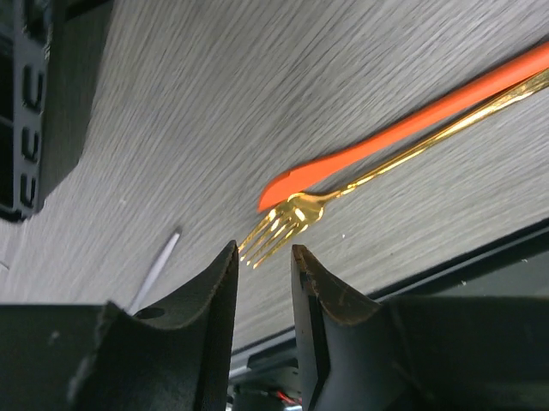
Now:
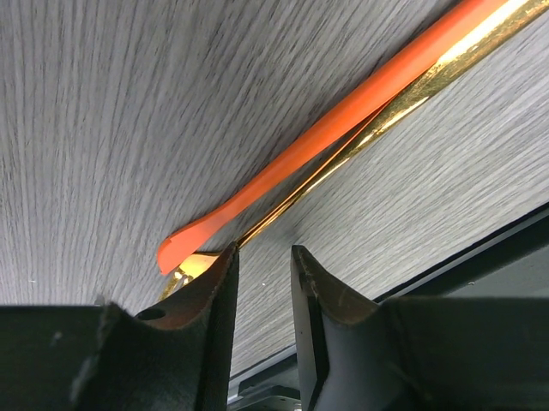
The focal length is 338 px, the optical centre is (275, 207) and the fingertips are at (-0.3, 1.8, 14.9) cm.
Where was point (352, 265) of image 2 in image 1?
[432, 226]
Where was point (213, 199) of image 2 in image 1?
[347, 140]
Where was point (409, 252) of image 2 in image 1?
[485, 220]
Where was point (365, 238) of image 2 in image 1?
[456, 200]
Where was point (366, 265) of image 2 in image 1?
[444, 227]
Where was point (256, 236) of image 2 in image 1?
[365, 183]
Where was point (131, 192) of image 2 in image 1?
[279, 120]
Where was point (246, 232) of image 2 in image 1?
[359, 178]
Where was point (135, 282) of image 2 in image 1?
[223, 217]
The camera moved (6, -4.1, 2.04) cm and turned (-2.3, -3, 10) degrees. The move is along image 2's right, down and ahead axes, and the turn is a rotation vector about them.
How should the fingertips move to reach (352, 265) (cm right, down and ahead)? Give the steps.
In image 1: (432, 226)
Lens distortion: small
Corrected for the turn = (432, 226) rotated by (2.3, 3, -10) degrees = (454, 183)
Parallax in x = 454 - 352 = 102 px
Pixels from centre = 454 - 275 = 179 px
Depth = (focal length * move right - pixels from centre * move ahead) / parallax = (338 * 6 - 179 * 2.04) / 102 = (2028 - 365.16) / 102 = 1662.84 / 102 = 16.3 cm
Right of the camera = (x - centre x) * depth / focal length = (352 - 275) * 16.3 / 338 = 3.7 cm
Down from the camera = (y - centre y) * depth / focal length = (265 - 207) * 16.3 / 338 = 2.8 cm
Offset = (right, down, depth) - fingertips = (3.7, 2.8, 16.3) - (-0.3, 1.8, 14.9) = (4.0, 1.0, 1.4) cm
If I closed now, would that point be between the fingertips? maybe
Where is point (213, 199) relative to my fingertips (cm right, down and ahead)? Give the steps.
In image 1: (347, 140)
Lens distortion: small
Corrected for the turn = (347, 140) rotated by (2.3, 3, -10) degrees = (352, 112)
Parallax in x = 352 - 213 = 139 px
Pixels from centre = 352 - 275 = 77 px
Depth = (focal length * move right - pixels from centre * move ahead) / parallax = (338 * 6 - 77 * 2.04) / 139 = (2028 - 157.08) / 139 = 1870.92 / 139 = 13.5 cm
Right of the camera = (x - centre x) * depth / focal length = (213 - 275) * 13.5 / 338 = -2.5 cm
Down from the camera = (y - centre y) * depth / focal length = (199 - 207) * 13.5 / 338 = -0.3 cm
Offset = (right, down, depth) - fingertips = (-2.5, -0.3, 13.5) - (-0.3, 1.8, 14.9) = (-2.2, -2.1, -1.4) cm
If I closed now, would that point be between the fingertips? no
